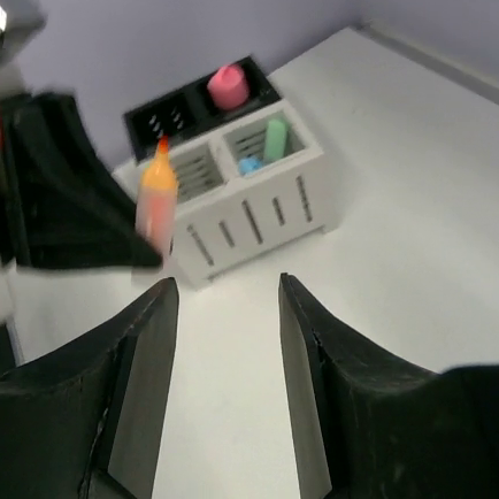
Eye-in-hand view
Prompt: Do you know how far the fingertips are from the white slatted box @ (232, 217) in meters? Answer in JSON.
Response: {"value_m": 0.332}

